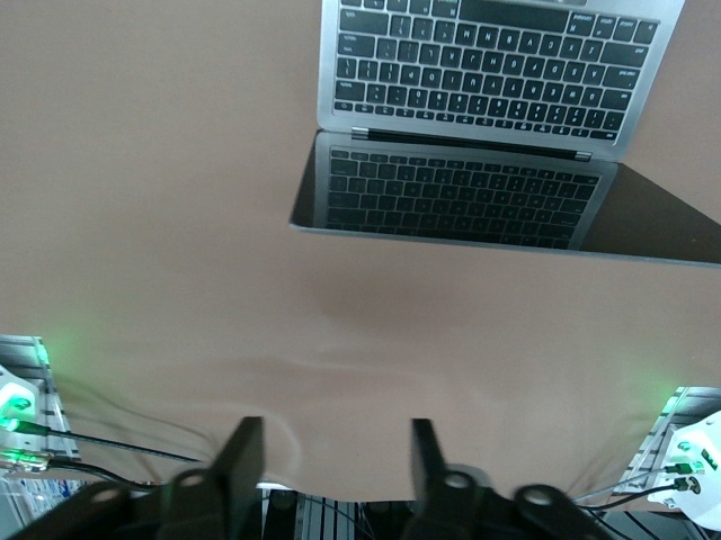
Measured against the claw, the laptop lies right.
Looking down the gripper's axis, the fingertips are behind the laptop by 260 mm.
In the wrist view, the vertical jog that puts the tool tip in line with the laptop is 187 mm up.
